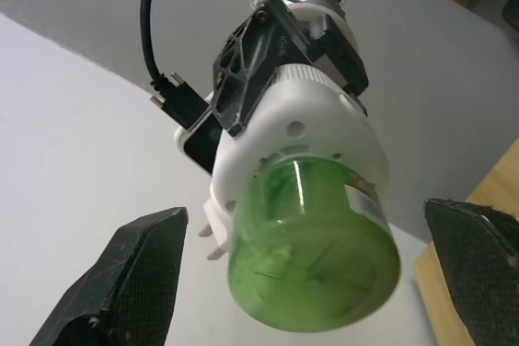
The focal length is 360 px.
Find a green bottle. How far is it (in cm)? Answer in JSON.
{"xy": [315, 263], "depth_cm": 9.3}
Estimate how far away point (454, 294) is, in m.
0.090
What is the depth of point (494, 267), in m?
0.073
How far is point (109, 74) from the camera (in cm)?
62.7
